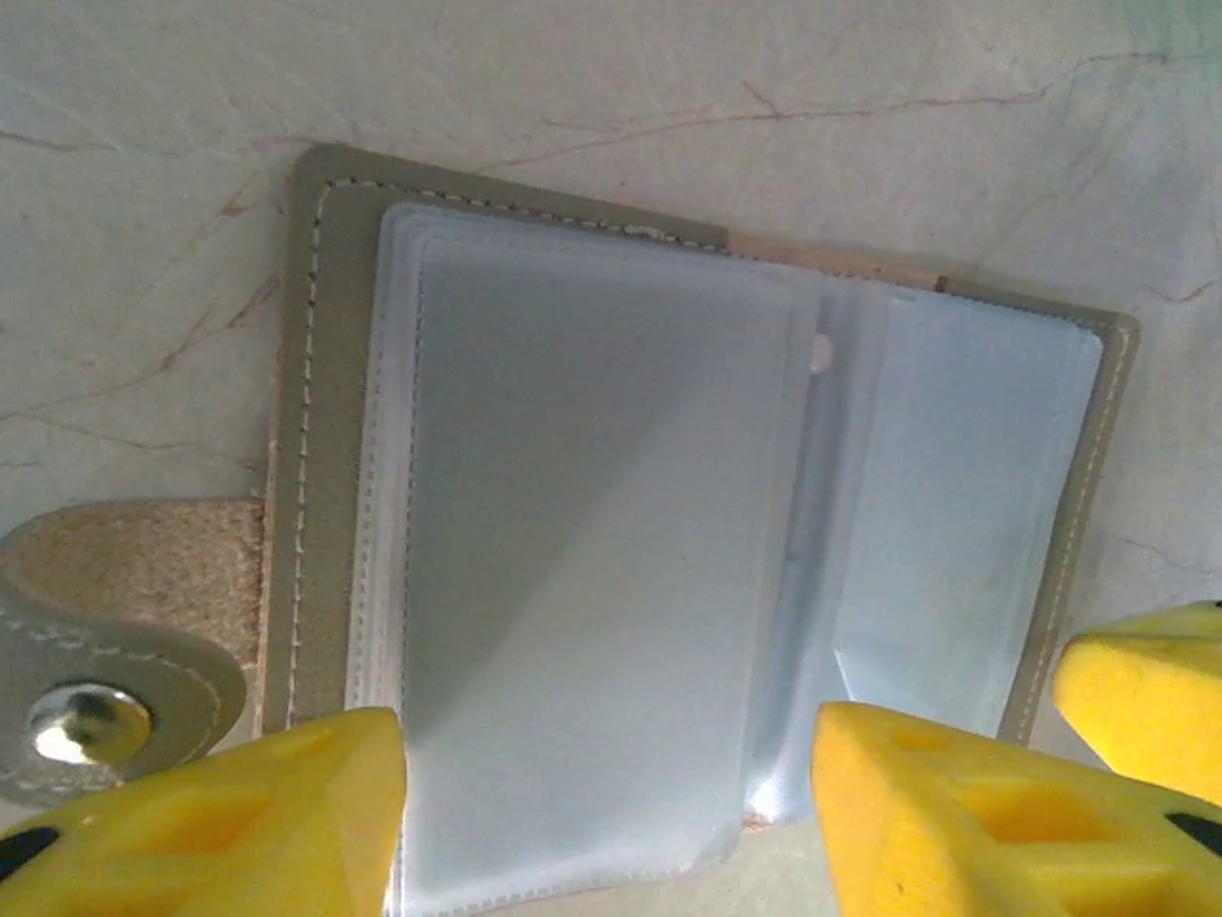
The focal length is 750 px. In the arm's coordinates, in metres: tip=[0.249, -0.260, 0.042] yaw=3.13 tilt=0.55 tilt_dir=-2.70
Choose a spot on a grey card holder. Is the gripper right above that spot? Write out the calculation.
Grey card holder: at (638, 486)
Going straight down, the gripper lands at: (554, 689)
Offset right in the picture ≈ 0.013 m
Offset up in the picture ≈ 0.029 m
Picture right, in the arm's axes = (cos(yaw), sin(yaw)) = (cos(3.13), sin(3.13)) = (-1.000, 0.012)
Picture up, in the arm's axes = (-sin(yaw), cos(yaw)) = (-0.012, -1.000)
Move = offset right * picture right + offset up * picture up = 0.013 * (-1.000, 0.012) + 0.029 * (-0.012, -1.000) = (-0.013, -0.029) m
Target = tip + move = (0.249, -0.260) + (-0.013, -0.029) = (0.236, -0.289) m
Length of the move = sqrt((-0.013)^2 + (-0.029)^2) = 0.032 m
Lined up (within 0.02 m)? 0.032 >= 0.02, so no
